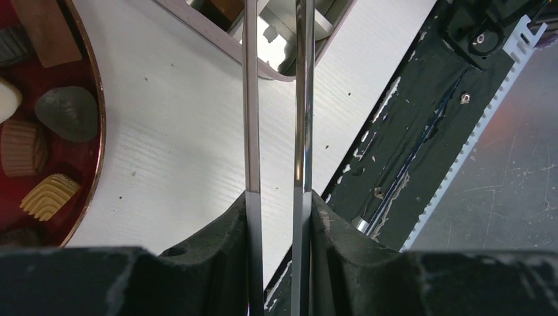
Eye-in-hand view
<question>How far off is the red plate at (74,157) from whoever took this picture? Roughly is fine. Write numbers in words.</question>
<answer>nineteen centimetres</answer>
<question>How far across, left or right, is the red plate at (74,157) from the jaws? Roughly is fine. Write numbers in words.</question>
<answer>fourteen centimetres to the left</answer>
